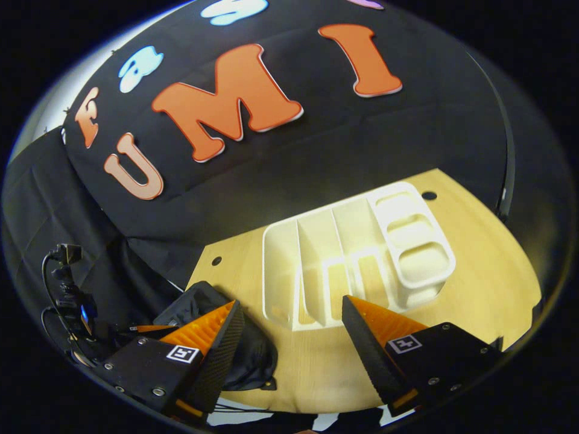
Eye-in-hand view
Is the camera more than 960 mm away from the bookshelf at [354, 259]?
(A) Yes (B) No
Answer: (B) No
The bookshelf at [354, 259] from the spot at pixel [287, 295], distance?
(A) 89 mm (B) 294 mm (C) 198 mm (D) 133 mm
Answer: (C) 198 mm
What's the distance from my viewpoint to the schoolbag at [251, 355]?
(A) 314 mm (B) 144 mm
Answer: (A) 314 mm
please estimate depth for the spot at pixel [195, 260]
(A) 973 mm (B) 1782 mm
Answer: (A) 973 mm
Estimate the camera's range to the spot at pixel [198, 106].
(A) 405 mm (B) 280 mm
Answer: (A) 405 mm
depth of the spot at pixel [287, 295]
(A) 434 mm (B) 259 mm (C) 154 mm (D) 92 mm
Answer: (A) 434 mm
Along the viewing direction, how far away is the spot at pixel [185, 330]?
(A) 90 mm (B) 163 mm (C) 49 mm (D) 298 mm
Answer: (A) 90 mm
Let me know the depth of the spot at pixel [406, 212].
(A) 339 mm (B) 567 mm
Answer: (A) 339 mm
